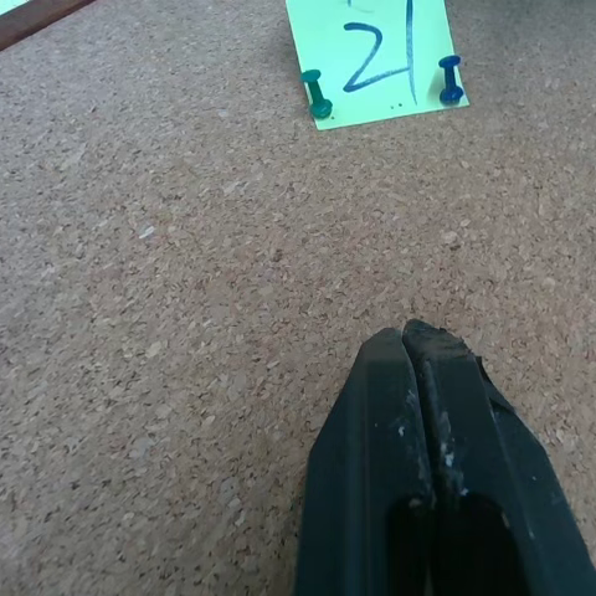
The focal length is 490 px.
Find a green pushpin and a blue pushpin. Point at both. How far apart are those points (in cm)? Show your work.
Green pushpin: pixel (317, 96), depth ~ 15.3 cm
Blue pushpin: pixel (450, 78), depth ~ 15.7 cm
Difference in the image plane ~ 4.3 cm
Depth difference = 15.7 - 15.3 = 0.4 cm
Distance = sqrt(difference in the image plane**2 + depth difference**2) = sqrt(4.3**2 + 0.4**2) = 4.3 cm
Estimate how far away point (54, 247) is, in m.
0.123
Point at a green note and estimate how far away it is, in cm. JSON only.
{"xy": [373, 56], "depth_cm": 17.5}
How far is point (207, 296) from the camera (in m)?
0.115
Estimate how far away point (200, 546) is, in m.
0.084
